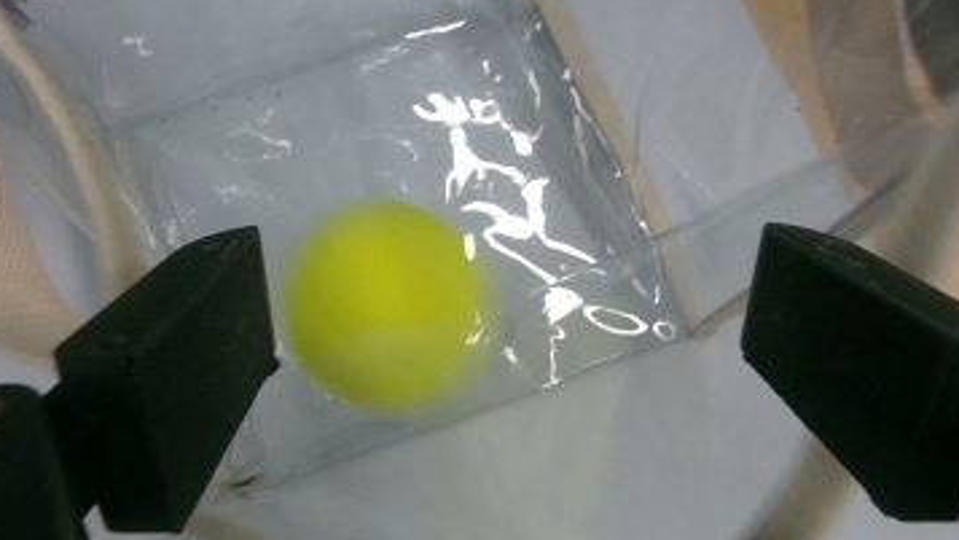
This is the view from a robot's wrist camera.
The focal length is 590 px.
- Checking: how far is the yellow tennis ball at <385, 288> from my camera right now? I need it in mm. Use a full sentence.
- From where the picture was taken, the yellow tennis ball at <385, 288> is about 286 mm away.
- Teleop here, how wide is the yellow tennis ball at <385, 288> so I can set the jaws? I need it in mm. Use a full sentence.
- Side to side, the width of the yellow tennis ball at <385, 288> is about 98 mm.
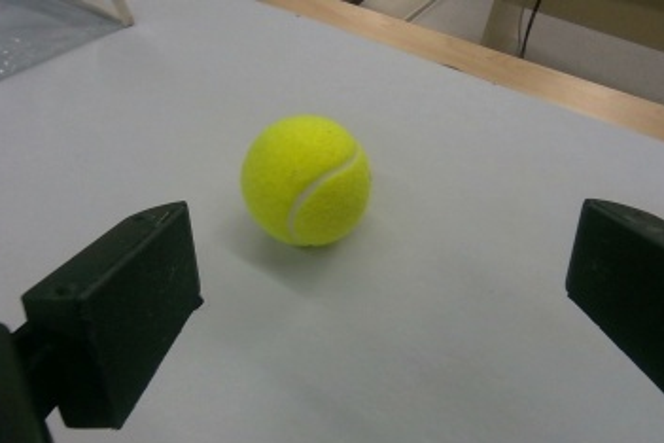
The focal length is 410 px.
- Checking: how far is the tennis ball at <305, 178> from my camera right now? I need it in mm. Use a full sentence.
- From where the picture was taken, the tennis ball at <305, 178> is about 186 mm away.
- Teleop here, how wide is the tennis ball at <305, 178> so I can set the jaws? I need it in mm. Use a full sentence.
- Side to side, the width of the tennis ball at <305, 178> is about 63 mm.
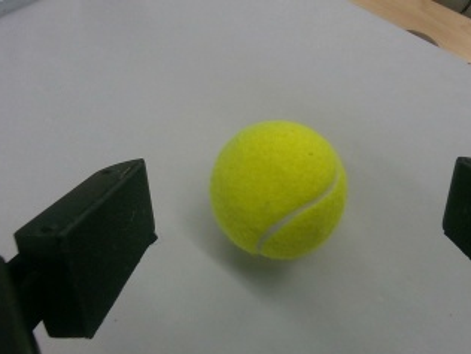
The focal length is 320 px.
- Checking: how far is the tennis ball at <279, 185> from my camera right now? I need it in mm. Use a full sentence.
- From where the picture was taken, the tennis ball at <279, 185> is about 133 mm away.
